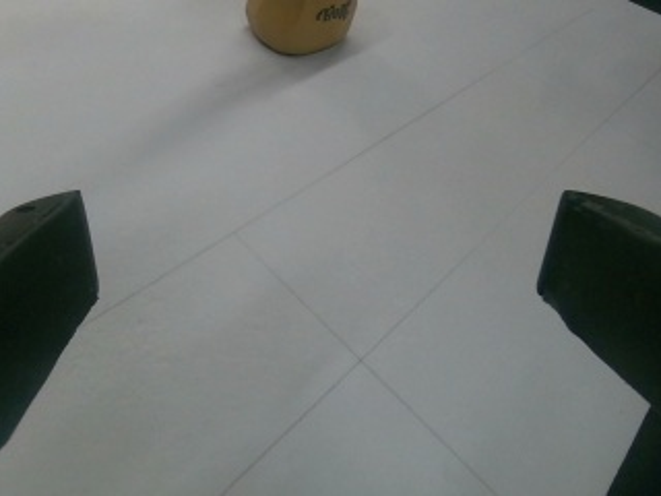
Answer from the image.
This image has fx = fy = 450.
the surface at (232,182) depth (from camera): 10.1 in
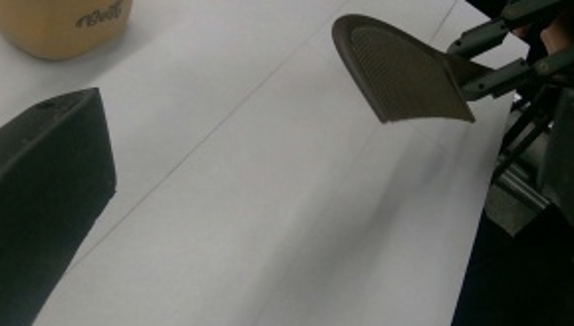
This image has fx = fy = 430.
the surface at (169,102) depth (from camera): 11.4 in
